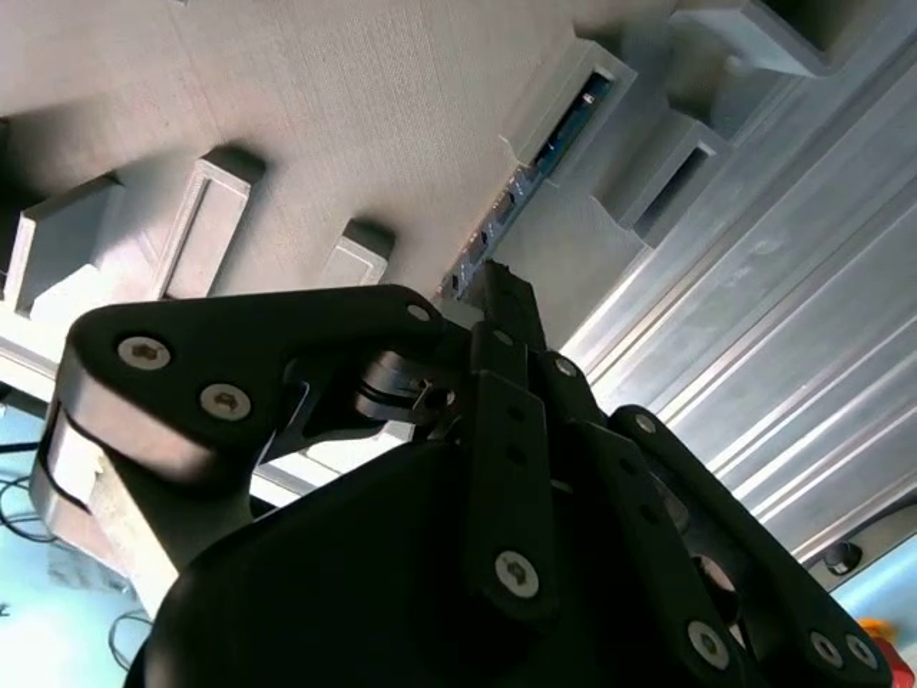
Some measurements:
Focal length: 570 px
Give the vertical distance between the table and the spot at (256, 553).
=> About 14 cm.
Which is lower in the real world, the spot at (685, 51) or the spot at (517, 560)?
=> The spot at (685, 51).
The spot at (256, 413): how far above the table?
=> About 12 cm.
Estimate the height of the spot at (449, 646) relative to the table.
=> About 15 cm.
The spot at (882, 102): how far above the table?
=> About 0 cm.
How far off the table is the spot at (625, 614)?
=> About 14 cm.
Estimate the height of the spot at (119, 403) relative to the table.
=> About 13 cm.
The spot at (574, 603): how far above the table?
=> About 14 cm.
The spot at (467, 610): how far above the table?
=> About 15 cm.
